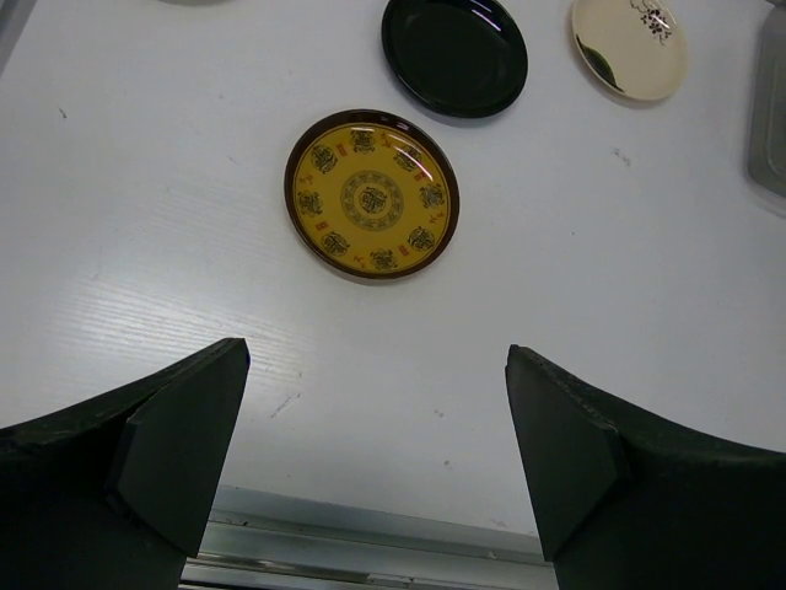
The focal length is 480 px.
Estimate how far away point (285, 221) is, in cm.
39.3
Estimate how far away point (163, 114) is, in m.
0.382
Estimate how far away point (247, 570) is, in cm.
34.2
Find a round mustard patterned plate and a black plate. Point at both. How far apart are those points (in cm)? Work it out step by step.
Round mustard patterned plate: pixel (370, 183), depth ≈ 41.7 cm
Black plate: pixel (457, 52), depth ≈ 46.7 cm
Offset across the image ≈ 16.3 cm
Depth offset = 46.7 - 41.7 = 5.0 cm
Total distance = sqrt(offset across the image^2 + depth offset^2) = sqrt(16.3^2 + 5.0^2) = 17.0 cm
